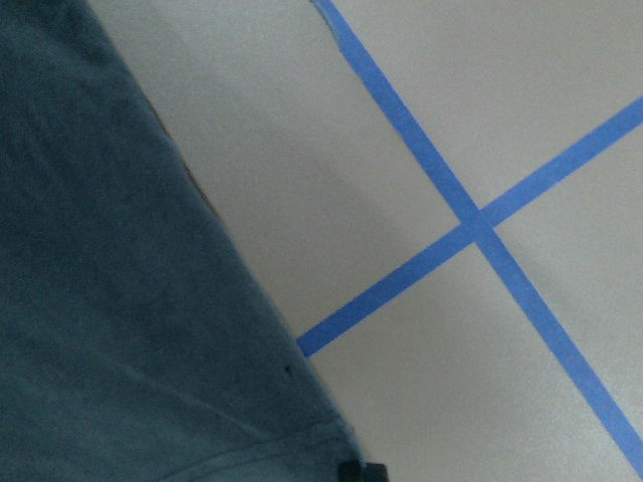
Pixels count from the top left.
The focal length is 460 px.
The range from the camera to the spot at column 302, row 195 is 211 millimetres.
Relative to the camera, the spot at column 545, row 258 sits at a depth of 208 millimetres.
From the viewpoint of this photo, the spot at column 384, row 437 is 208 millimetres away.
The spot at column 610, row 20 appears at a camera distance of 209 millimetres.
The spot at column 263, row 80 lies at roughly 213 millimetres from the camera.
